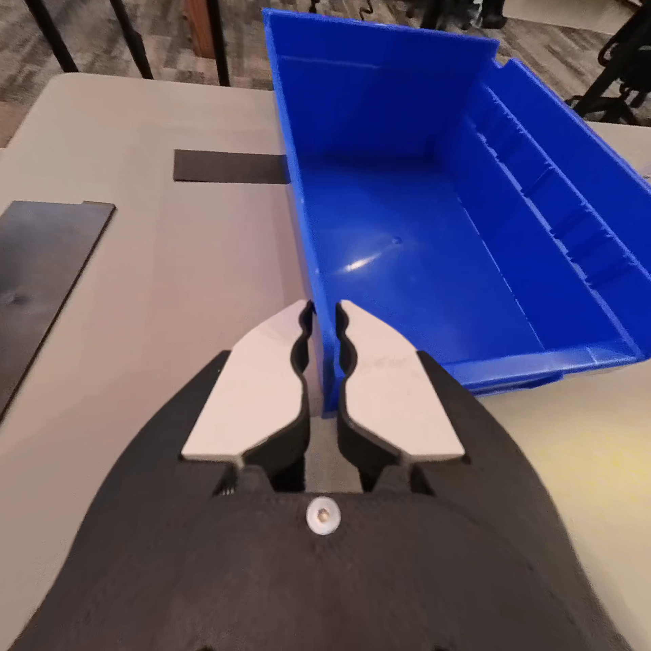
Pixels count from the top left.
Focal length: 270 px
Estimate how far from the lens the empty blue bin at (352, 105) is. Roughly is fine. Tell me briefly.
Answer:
Looks like 26 cm.
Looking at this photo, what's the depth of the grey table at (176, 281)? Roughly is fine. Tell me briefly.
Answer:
Maybe 21 cm.
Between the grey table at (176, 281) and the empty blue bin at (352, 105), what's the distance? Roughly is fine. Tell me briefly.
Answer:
It comes to 23 cm.
